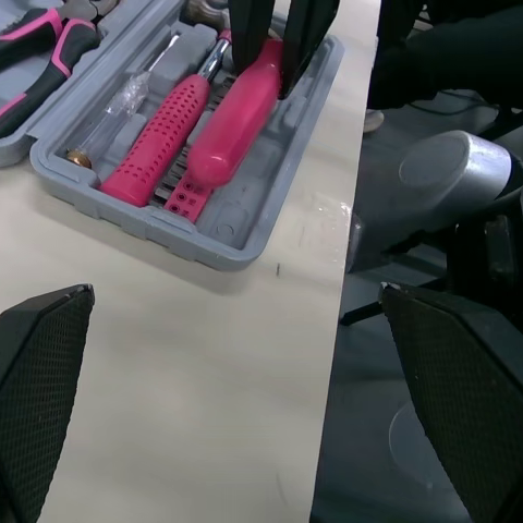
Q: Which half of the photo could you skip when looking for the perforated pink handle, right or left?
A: right
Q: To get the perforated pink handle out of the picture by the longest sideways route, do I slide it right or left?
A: right
